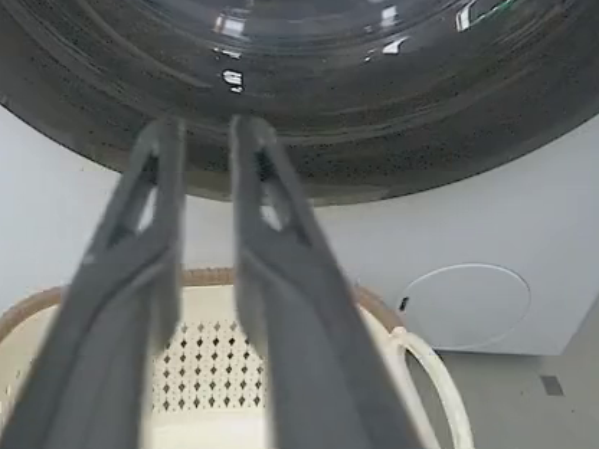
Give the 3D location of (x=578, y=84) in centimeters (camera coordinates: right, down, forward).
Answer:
(16.5, -8.4, 43.0)

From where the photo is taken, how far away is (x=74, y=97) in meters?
0.422

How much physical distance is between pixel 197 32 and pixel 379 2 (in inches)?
4.77

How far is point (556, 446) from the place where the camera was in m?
0.672

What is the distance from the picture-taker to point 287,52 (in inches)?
17.57

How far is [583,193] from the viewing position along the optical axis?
0.554 metres

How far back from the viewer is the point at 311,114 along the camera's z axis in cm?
44.3

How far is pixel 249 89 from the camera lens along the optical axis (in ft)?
1.427

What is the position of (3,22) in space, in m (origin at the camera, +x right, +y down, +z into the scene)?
(-0.174, -0.117, 0.386)

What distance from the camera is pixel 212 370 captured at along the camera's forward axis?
1.958 feet

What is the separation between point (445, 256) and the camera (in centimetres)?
59.4

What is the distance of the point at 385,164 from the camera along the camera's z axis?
18.51 inches

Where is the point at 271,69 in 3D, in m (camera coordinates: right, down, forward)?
(-0.018, -0.097, 0.435)
